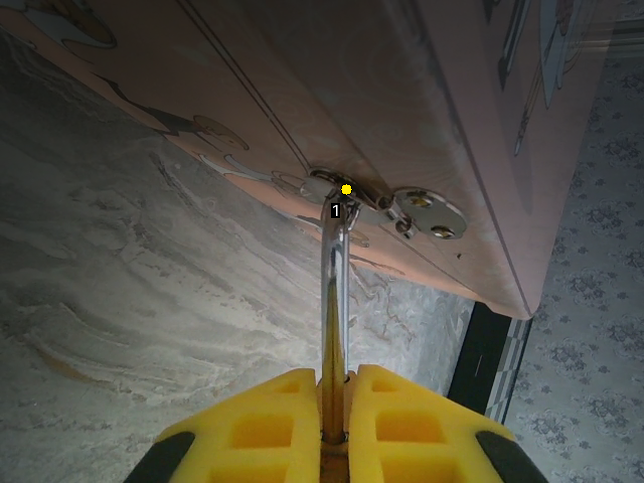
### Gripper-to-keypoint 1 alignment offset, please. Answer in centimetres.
0.2 centimeters right and 4.8 centimeters up in the gripper's own frame.

